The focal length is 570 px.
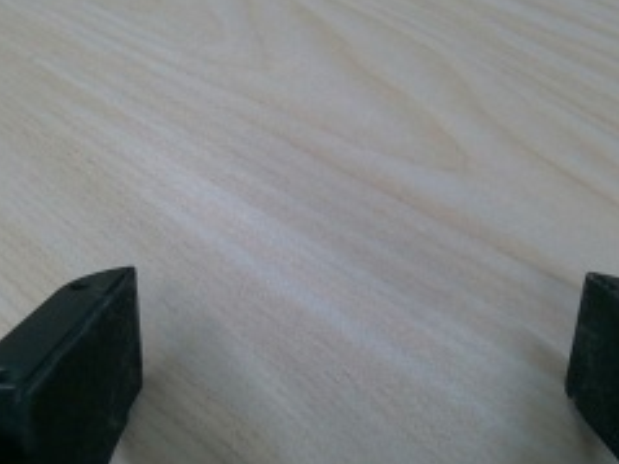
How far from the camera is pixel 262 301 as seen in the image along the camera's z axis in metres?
0.110

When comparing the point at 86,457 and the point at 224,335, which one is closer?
the point at 86,457

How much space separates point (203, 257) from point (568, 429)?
0.075 meters

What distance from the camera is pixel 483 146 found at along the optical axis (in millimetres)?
132

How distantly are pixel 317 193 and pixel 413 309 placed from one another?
33 millimetres

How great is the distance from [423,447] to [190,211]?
2.61 inches

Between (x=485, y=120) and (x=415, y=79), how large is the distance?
0.021 metres

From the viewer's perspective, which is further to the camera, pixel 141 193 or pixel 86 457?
pixel 141 193

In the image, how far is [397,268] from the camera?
0.115m

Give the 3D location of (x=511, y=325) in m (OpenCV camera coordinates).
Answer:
(0.039, 0.018, 0.109)

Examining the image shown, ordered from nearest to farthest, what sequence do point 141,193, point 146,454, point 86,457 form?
1. point 86,457
2. point 146,454
3. point 141,193

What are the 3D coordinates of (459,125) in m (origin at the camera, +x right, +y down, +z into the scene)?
(0.036, -0.025, 0.135)

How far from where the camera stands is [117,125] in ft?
0.437

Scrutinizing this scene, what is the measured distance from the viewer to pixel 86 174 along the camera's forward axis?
125 mm

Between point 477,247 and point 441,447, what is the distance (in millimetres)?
42

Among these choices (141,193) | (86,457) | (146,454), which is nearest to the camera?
(86,457)

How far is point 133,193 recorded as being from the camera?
0.123 metres

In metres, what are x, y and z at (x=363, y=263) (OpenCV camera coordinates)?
(0.011, 0.006, 0.115)

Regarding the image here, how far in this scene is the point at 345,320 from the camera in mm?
108

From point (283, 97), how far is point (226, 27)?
1.18 inches

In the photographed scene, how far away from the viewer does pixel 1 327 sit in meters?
0.106

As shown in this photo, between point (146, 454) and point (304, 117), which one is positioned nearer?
point (146, 454)

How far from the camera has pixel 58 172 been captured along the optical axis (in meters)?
0.126
